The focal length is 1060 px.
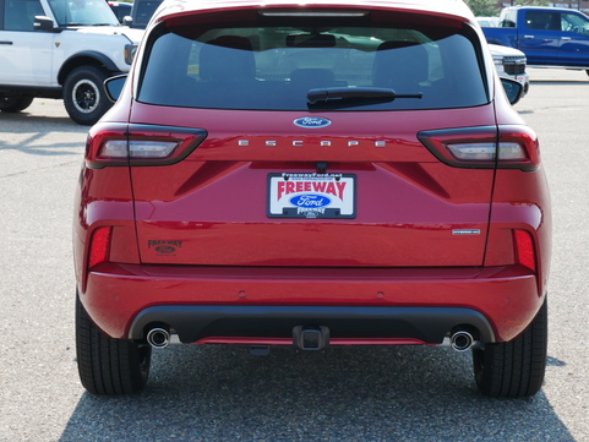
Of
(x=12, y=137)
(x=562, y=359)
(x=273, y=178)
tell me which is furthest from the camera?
(x=12, y=137)

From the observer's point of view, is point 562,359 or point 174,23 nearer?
point 174,23

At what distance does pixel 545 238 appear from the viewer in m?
3.95

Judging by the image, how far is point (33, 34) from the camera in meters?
17.2

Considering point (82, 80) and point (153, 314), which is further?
point (82, 80)

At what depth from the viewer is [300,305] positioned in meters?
3.79

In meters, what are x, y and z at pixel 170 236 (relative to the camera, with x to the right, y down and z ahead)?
(-0.45, 0.06, 3.83)

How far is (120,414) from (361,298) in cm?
121

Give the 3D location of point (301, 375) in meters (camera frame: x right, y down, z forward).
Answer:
(0.03, 0.71, 4.86)

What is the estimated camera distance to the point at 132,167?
3846mm

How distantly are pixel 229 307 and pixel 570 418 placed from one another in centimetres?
150

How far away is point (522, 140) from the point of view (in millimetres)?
3824

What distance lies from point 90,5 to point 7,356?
13.6 meters

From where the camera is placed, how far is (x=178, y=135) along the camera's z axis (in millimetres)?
3801

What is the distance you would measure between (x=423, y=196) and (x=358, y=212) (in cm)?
24

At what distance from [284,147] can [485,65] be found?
87cm

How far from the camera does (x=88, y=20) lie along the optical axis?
17618 millimetres

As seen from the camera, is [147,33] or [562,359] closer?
[147,33]

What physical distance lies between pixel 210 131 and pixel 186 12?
558mm

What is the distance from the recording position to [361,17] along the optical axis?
406cm

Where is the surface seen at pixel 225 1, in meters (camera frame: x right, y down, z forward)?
(-0.27, -0.86, 4.12)

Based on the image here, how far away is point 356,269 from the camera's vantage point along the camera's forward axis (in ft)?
12.5

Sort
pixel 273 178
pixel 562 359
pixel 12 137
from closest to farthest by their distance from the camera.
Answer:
pixel 273 178 → pixel 562 359 → pixel 12 137
